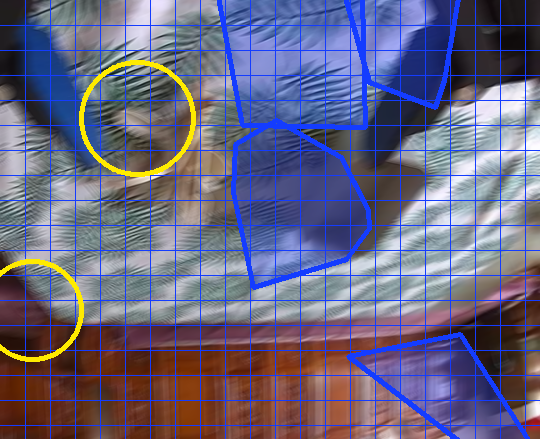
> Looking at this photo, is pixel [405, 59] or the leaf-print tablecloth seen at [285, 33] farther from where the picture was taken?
It would be the leaf-print tablecloth seen at [285, 33].
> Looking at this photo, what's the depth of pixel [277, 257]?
607 mm or so.
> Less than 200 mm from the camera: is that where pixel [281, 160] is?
no
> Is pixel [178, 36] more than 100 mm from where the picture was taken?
yes
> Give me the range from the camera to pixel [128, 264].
I'd say 567 mm.
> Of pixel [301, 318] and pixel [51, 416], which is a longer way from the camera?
Pixel [51, 416] is further away.
